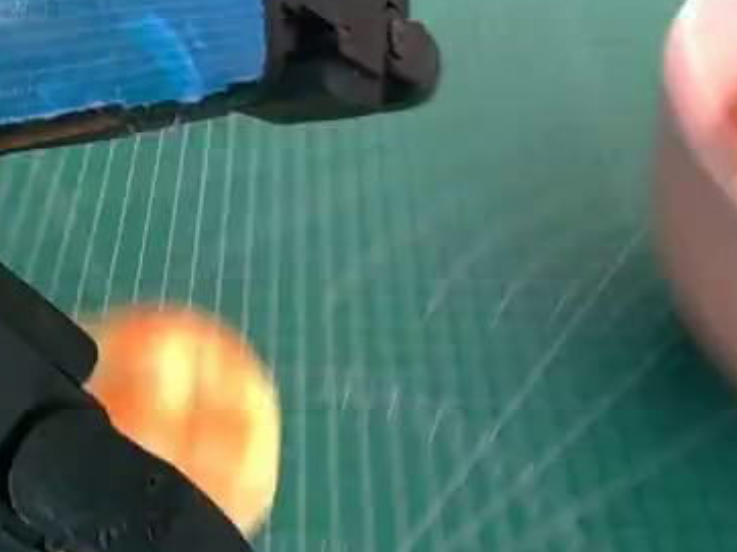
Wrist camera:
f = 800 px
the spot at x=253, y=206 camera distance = 315 millimetres.
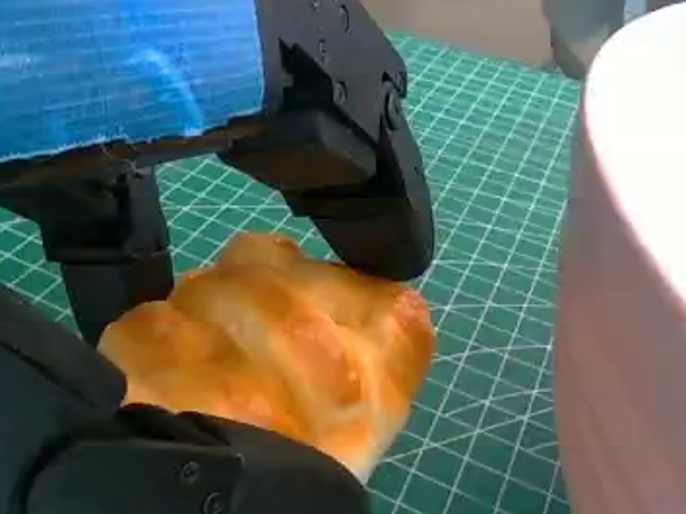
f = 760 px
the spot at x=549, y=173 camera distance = 293 millimetres.
